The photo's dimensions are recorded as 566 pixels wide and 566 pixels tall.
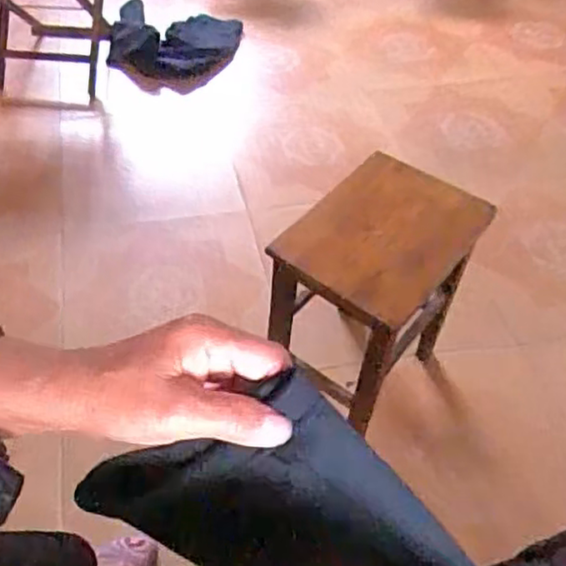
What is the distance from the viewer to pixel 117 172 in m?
1.864

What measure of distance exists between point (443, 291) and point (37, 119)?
142.8 cm

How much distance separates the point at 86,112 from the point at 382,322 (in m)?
1.434

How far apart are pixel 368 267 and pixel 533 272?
78.5cm

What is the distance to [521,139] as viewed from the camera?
2.025 meters

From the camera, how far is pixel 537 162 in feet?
6.570

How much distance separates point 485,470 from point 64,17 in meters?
1.876

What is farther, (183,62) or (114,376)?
(183,62)

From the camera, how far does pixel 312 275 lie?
1.080 metres

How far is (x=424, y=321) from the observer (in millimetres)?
1335

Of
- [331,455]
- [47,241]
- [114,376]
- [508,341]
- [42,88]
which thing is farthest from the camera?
[42,88]

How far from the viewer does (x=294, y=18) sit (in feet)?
8.762

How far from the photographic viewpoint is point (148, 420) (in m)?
0.326

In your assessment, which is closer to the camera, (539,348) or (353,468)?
(353,468)

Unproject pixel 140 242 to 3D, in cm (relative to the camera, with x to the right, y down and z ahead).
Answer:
(-38.3, -11.0, 167.9)

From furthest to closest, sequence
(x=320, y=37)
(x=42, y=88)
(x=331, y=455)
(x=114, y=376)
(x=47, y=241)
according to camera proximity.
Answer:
(x=320, y=37) > (x=42, y=88) > (x=47, y=241) > (x=331, y=455) > (x=114, y=376)

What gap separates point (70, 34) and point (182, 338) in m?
2.331

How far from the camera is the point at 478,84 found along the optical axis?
2.163 meters

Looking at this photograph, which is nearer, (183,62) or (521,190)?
(521,190)

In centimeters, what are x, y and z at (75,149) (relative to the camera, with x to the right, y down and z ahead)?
(-65.5, -41.8, 192.8)

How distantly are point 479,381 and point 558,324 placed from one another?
28.4 centimetres

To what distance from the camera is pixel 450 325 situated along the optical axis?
154.1 centimetres

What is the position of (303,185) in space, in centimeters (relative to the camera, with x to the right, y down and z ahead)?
(5.4, -31.2, 205.3)
